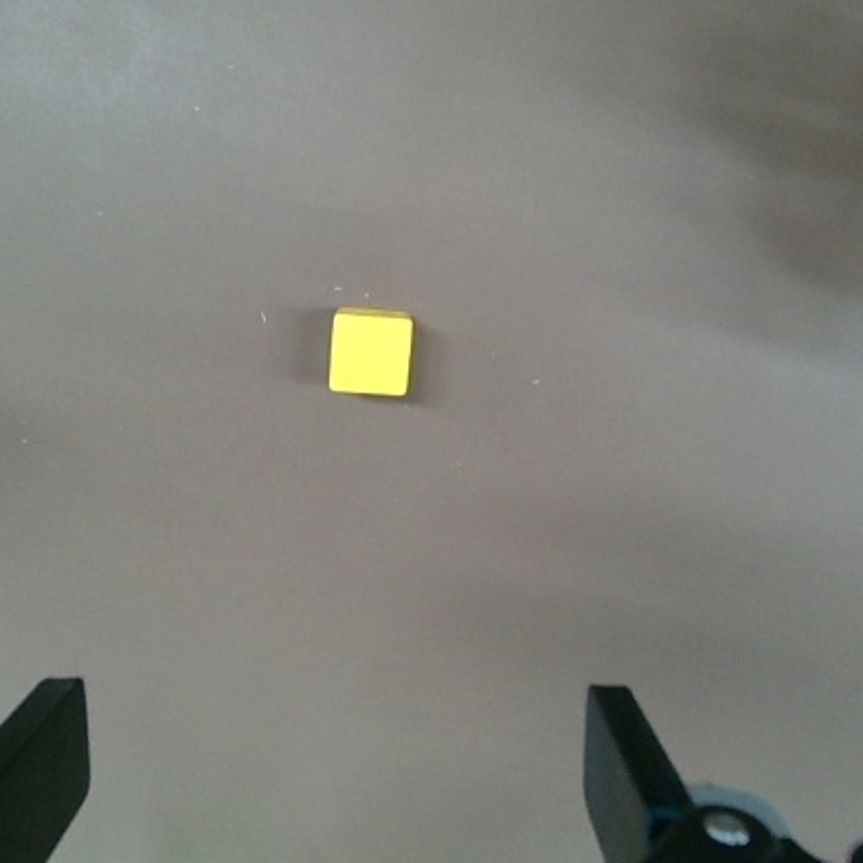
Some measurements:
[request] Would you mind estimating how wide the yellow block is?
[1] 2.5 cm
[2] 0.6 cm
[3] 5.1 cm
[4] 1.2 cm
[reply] 3
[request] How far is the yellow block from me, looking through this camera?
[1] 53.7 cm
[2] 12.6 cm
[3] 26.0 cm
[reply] 1
